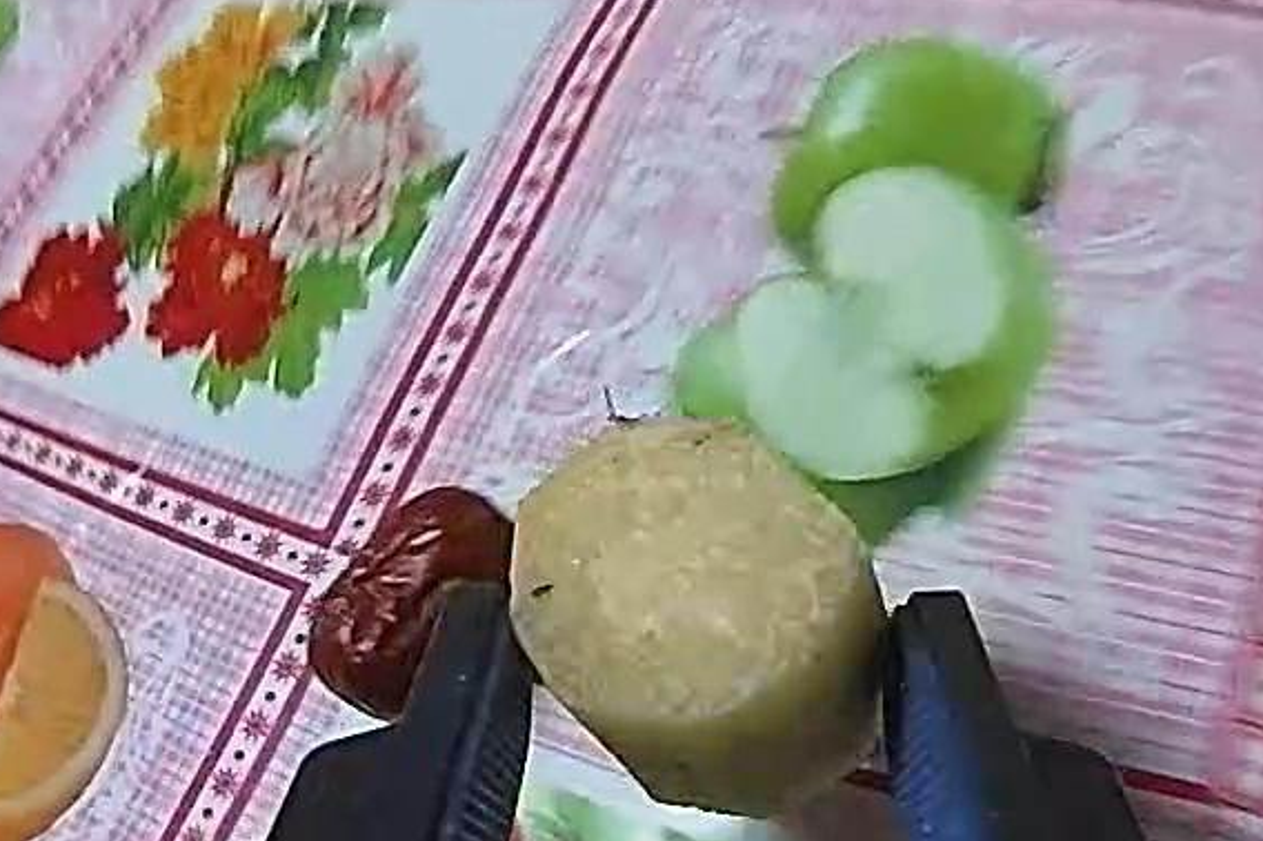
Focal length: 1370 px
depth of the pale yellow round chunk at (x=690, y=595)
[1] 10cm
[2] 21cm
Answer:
[1] 10cm
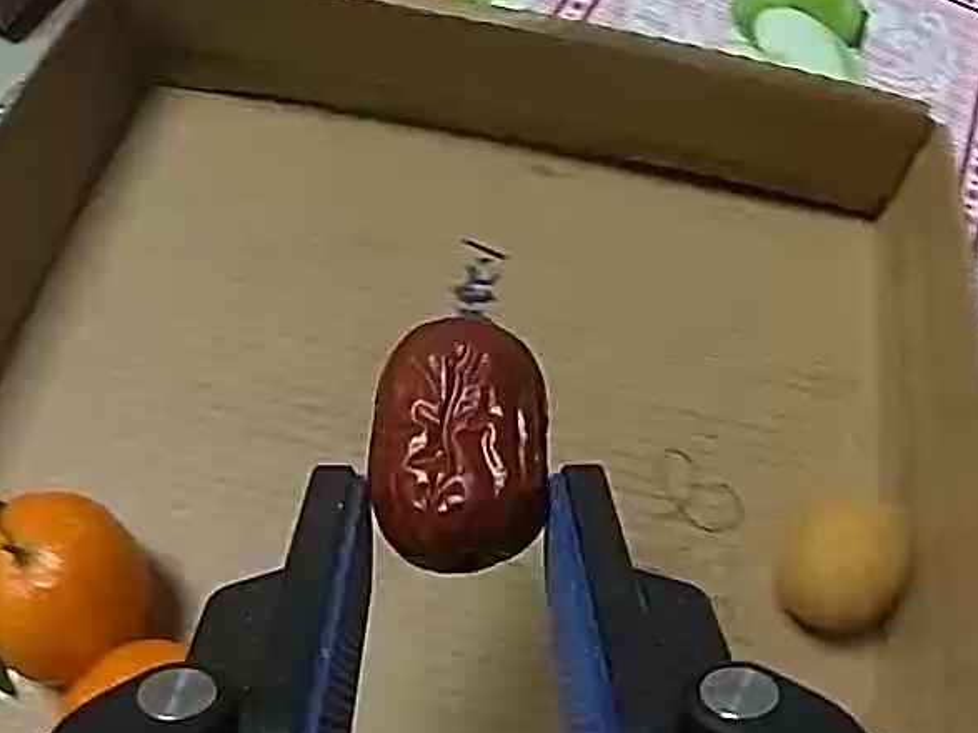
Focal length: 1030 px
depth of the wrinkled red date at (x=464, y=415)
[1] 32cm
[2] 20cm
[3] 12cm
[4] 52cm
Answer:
[3] 12cm
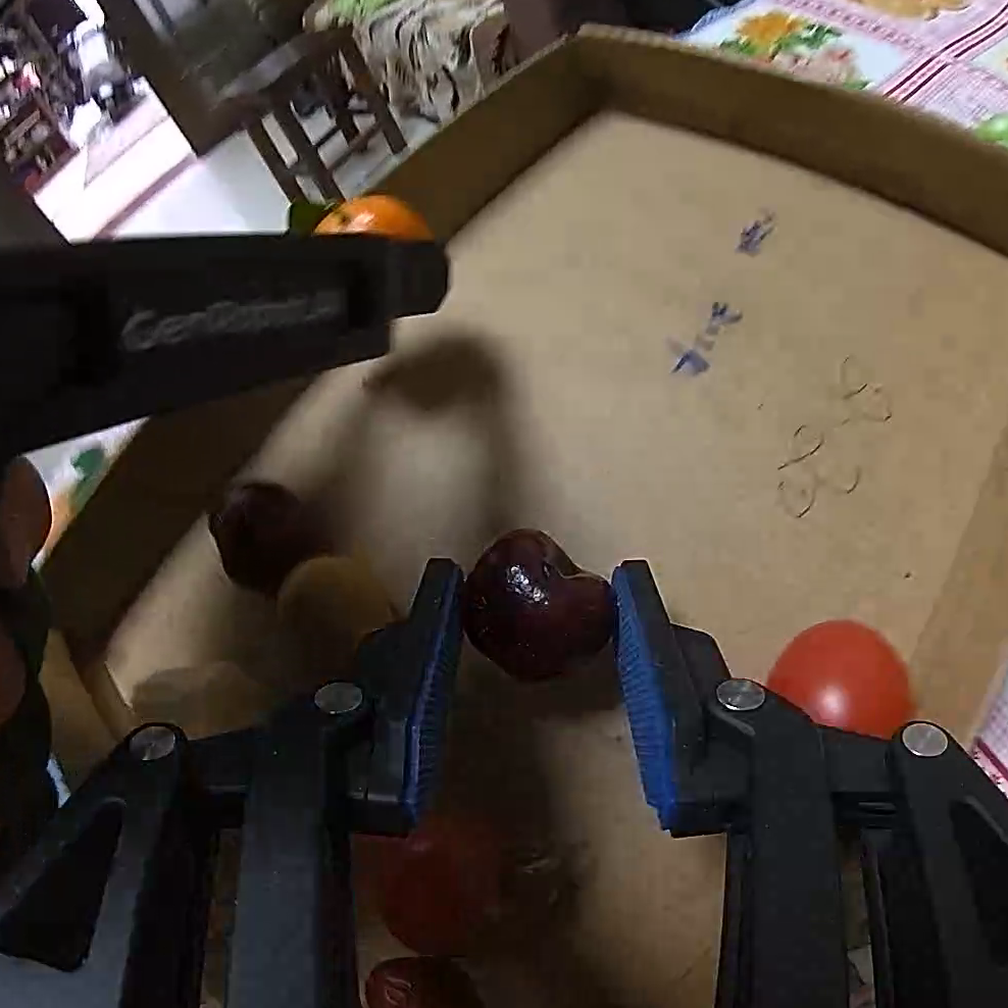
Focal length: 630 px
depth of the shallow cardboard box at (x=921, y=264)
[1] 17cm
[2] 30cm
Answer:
[1] 17cm
